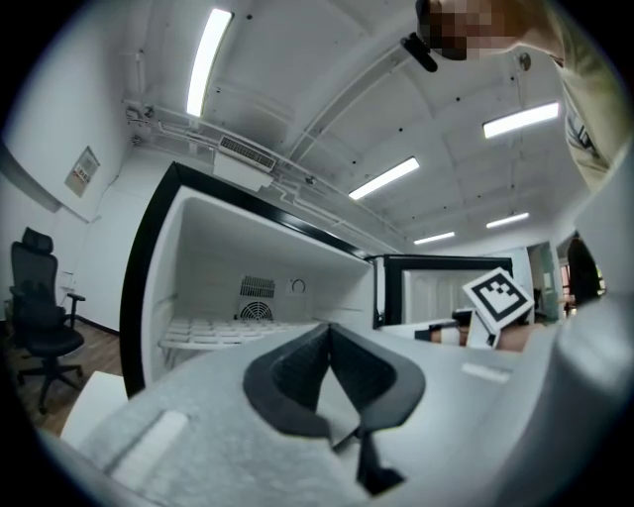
Input: Point to the shelf. Don't guess: give "n/a" if it isn't shown.
Output: [214, 333]
Input: Estimate the distance from the camera to pixel [405, 323]. Answer in cm. Digits only.
Output: 27.6
Input: Answer this for the image: pixel [277, 318] closer to the camera than pixel [211, 264]? Return a boolean.
Output: False
